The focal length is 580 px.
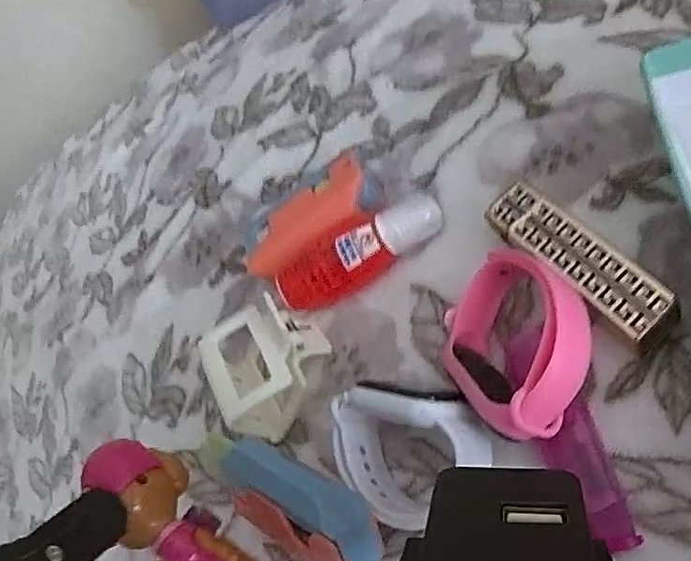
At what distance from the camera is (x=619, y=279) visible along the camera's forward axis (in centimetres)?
17.1

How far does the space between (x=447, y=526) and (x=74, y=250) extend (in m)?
0.492

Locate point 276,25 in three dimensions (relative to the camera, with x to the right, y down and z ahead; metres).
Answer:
(-0.066, -0.209, 0.442)

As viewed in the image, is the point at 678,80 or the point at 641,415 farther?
the point at 678,80

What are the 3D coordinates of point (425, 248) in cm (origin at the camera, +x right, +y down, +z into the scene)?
(3.3, -1.3, 24.1)

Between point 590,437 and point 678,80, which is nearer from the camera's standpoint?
point 590,437

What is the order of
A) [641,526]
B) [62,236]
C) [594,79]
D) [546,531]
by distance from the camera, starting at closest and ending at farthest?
1. [546,531]
2. [641,526]
3. [594,79]
4. [62,236]

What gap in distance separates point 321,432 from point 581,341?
0.390 feet

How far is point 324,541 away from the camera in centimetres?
17.6

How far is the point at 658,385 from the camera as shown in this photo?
160mm

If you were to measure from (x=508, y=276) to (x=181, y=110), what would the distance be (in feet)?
1.223

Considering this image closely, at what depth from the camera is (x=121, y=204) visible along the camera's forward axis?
0.467m

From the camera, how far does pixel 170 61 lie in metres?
0.564

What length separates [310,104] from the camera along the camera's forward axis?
34.6 centimetres

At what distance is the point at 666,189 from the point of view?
0.188m

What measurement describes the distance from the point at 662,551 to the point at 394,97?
252mm

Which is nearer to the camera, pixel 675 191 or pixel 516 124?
pixel 675 191

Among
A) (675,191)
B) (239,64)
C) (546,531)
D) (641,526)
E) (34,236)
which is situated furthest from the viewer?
(34,236)

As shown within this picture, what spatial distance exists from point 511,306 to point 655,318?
0.058 meters

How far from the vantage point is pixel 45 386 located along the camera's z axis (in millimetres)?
430

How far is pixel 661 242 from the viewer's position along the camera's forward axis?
0.593 ft

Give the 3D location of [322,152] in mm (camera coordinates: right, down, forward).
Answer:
(-15, -71, 318)

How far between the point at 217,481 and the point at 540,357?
17.2 cm
